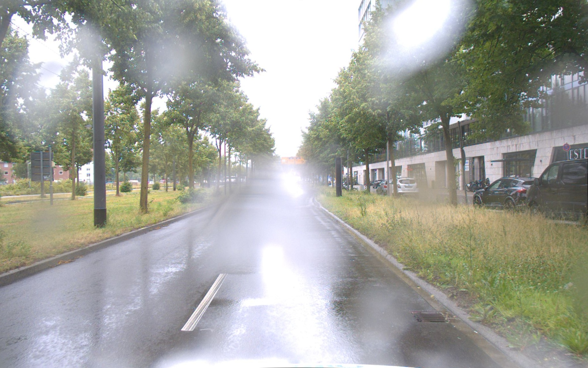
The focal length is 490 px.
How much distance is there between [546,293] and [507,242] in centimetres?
293

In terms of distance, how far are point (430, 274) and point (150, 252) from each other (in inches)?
227

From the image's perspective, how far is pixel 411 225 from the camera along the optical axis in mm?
9858

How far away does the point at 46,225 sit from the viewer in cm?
1596

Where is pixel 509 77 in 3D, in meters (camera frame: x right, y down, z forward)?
(4.59, -2.14, 10.77)

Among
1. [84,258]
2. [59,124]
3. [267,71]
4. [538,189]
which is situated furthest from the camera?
[59,124]

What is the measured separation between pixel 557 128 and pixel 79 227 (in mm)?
32974

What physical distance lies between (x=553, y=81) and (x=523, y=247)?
5.91 meters

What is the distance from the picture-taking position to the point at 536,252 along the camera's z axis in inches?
326

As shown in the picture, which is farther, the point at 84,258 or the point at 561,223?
the point at 561,223

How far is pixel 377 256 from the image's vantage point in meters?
12.4

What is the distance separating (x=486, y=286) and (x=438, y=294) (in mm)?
976

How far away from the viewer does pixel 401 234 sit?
34.5 ft

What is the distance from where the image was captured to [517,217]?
1249cm

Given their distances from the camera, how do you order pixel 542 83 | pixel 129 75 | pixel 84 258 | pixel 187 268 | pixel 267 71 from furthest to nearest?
pixel 267 71, pixel 129 75, pixel 542 83, pixel 84 258, pixel 187 268

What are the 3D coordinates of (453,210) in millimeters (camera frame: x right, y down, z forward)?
(4909, 880, 15677)

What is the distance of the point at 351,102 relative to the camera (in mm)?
26894

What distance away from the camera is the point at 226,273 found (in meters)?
7.83

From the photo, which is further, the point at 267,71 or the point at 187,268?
the point at 267,71

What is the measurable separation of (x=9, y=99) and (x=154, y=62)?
15.8 metres

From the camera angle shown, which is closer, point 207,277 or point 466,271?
point 466,271

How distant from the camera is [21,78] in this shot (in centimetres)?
2922

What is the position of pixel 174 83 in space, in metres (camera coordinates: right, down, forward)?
(-6.69, -5.00, 26.59)
